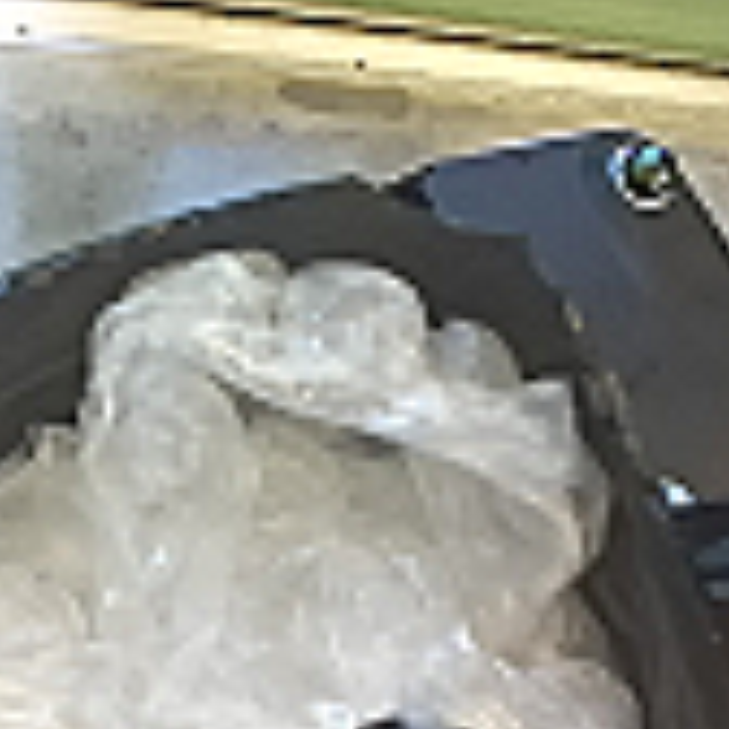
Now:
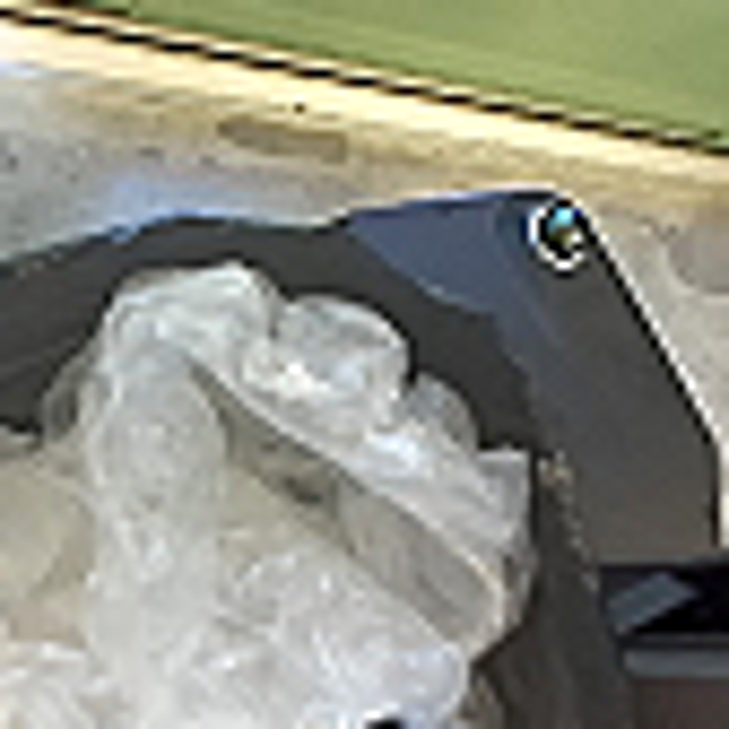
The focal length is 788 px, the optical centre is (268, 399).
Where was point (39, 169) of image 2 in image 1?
[105, 143]
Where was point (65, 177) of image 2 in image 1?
[131, 150]
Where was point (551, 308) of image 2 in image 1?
[637, 250]
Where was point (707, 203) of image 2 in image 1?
out of view
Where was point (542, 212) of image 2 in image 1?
[626, 152]
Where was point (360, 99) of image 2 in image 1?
[420, 52]
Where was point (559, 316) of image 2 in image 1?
[647, 258]
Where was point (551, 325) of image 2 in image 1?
[639, 267]
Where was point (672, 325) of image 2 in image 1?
out of view
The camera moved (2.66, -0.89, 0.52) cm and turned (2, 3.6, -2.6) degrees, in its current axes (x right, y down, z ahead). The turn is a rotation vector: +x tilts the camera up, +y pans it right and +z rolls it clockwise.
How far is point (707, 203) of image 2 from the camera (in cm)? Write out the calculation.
Match in image 1: out of view, so can't triangulate
Estimated depth: about 117.1 cm
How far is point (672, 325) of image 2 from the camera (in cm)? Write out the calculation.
Match in image 1: out of view, so can't triangulate
Estimated depth: about 107.1 cm
